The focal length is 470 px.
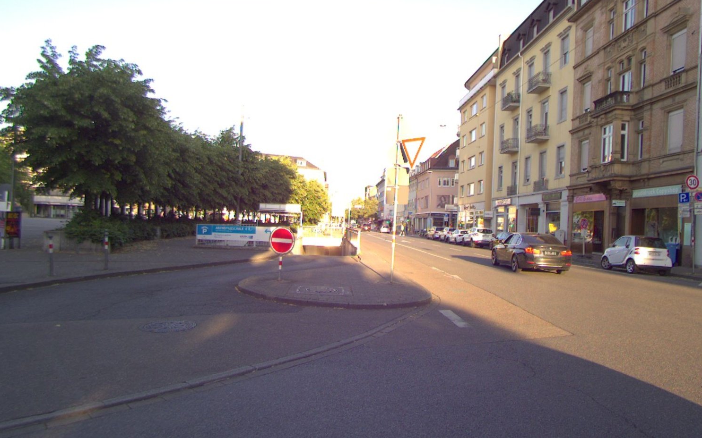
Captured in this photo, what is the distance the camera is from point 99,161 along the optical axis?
56.0ft

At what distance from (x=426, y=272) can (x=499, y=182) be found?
33810 mm

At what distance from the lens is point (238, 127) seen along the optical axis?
4003cm

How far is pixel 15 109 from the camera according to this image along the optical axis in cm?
1724

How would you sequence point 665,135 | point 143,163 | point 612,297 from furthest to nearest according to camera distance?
point 665,135
point 143,163
point 612,297

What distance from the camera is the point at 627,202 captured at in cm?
2568

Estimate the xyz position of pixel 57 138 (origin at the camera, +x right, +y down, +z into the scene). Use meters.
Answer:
(-9.24, -2.43, 14.84)

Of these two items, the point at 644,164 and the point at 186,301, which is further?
the point at 644,164

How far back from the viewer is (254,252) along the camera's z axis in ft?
61.9

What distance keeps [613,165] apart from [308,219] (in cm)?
4885

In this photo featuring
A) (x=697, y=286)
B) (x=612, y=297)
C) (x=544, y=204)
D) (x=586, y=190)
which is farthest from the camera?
(x=544, y=204)

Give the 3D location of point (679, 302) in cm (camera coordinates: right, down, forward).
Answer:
(678, 166, 950)

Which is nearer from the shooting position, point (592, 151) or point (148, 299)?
point (148, 299)

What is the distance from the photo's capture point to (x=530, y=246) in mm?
15291

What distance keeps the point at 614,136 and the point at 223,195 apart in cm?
2764

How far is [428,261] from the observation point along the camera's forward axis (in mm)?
19290

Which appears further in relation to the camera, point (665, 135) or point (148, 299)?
point (665, 135)

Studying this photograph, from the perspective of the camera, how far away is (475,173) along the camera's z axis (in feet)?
177

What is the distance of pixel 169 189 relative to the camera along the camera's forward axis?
29.0 meters

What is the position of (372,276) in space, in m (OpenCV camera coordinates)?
(0.57, 1.47, 12.38)

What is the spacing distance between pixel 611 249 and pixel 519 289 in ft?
38.4

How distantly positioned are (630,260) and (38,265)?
813 inches

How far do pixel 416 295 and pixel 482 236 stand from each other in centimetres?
3008
